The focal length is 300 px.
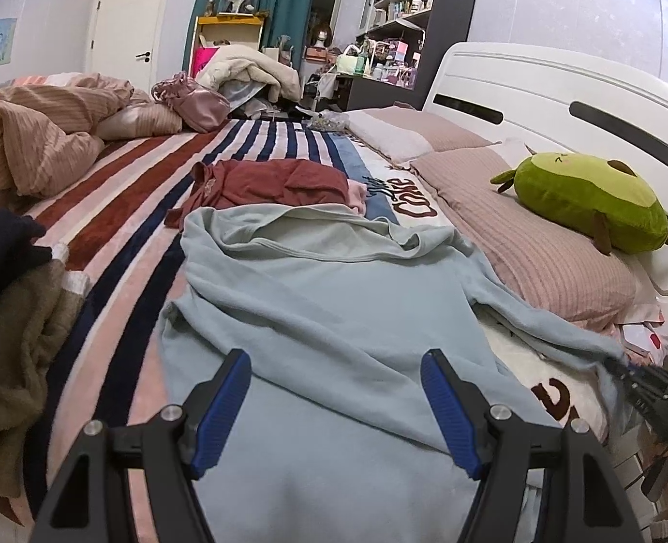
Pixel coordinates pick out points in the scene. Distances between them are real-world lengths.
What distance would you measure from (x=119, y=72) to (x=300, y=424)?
355.7 cm

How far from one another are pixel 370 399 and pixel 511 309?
8.43 inches

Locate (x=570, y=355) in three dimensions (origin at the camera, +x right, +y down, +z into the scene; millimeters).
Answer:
(296, 104, 272)

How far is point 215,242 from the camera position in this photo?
0.34 metres

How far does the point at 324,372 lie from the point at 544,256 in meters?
0.37

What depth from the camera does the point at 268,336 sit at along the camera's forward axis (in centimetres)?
25.5

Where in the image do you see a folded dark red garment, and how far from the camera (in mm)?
[270, 185], 425 mm

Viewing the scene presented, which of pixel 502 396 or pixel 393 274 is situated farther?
pixel 393 274

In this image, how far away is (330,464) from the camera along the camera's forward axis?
178mm

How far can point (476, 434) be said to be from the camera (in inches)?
2.48

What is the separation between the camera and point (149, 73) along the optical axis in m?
2.06

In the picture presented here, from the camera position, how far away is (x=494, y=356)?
10.50 inches

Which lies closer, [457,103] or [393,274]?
[393,274]

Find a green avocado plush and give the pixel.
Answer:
(589, 199)

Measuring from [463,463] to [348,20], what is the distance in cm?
334.0

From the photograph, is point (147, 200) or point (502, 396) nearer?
point (502, 396)

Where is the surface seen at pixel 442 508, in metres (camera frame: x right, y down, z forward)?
(0.081, 0.176, 0.157)

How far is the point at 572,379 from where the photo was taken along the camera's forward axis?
261 mm

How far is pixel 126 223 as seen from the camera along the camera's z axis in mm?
378
